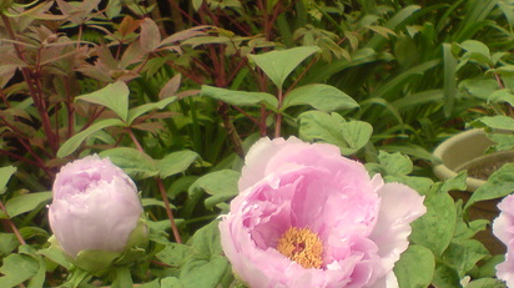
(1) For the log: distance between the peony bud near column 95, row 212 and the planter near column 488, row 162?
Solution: 40.6 in
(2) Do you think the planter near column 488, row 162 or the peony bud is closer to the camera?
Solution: the peony bud
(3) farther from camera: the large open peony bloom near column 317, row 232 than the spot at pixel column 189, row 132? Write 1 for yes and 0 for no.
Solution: 0
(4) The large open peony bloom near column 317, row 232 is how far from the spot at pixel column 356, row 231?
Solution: 2.0 in
